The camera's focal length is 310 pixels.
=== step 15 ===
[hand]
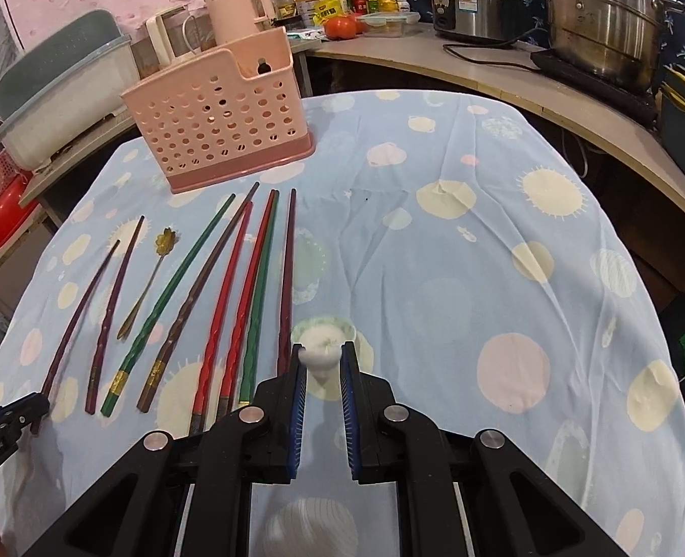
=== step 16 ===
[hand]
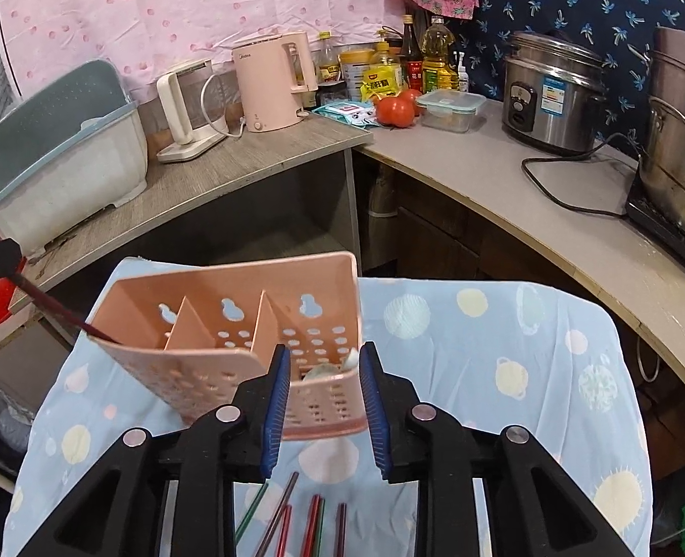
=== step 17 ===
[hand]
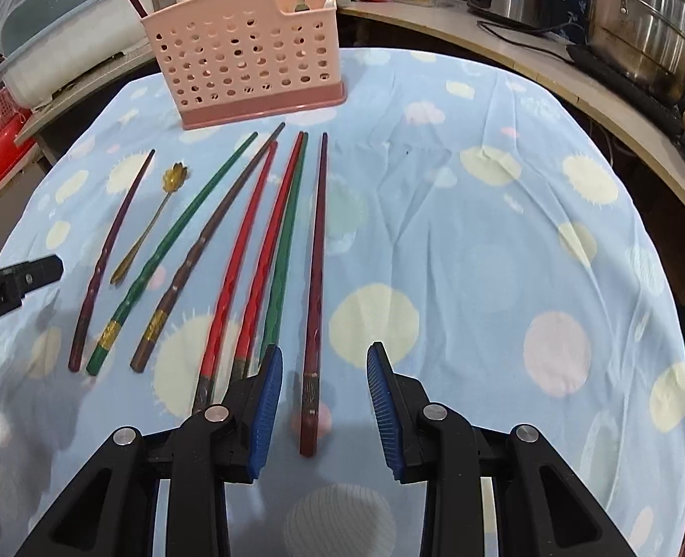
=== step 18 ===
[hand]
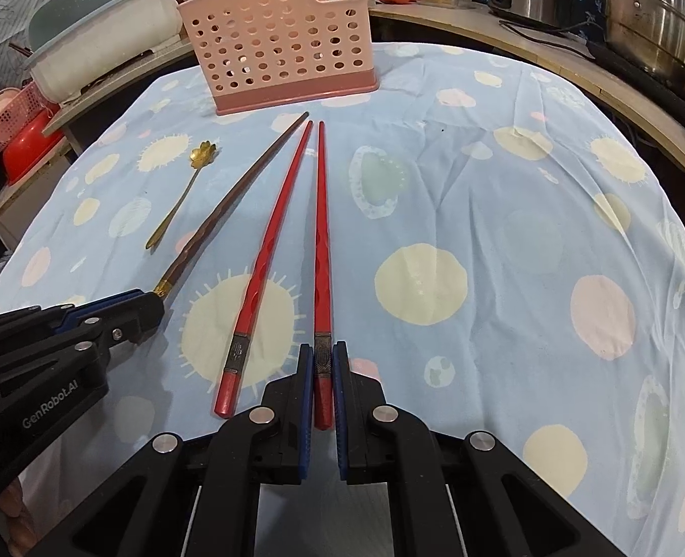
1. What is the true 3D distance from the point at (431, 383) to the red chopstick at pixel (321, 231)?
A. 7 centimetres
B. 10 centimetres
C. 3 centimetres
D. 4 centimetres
B. 10 centimetres
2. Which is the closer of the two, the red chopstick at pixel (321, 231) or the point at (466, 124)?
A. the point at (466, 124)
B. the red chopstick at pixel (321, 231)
B. the red chopstick at pixel (321, 231)
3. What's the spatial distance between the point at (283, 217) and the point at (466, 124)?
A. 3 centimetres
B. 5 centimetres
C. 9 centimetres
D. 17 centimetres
D. 17 centimetres
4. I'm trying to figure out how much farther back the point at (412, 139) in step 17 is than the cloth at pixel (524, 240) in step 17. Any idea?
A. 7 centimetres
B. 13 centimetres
A. 7 centimetres
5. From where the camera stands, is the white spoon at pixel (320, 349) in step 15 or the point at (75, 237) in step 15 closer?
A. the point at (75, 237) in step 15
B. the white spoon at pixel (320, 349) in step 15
B. the white spoon at pixel (320, 349) in step 15
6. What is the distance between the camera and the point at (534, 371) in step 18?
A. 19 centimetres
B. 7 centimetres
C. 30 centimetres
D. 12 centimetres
D. 12 centimetres
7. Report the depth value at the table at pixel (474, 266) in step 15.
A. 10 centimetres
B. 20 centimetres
B. 20 centimetres
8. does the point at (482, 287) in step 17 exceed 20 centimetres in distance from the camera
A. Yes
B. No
B. No
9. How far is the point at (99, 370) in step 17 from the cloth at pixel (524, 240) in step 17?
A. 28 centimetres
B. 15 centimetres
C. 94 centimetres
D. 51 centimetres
A. 28 centimetres
